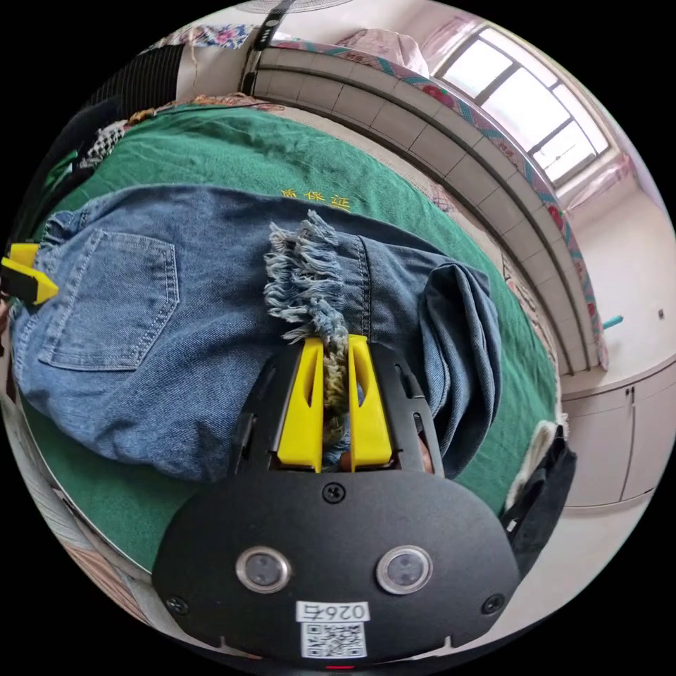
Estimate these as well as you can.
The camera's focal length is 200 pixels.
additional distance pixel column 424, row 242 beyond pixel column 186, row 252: 13 centimeters
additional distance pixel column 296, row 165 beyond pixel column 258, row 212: 8 centimeters
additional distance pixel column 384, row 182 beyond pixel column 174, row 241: 19 centimeters
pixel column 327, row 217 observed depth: 24 centimeters
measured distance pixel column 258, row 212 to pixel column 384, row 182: 31 centimeters
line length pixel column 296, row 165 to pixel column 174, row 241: 29 centimeters
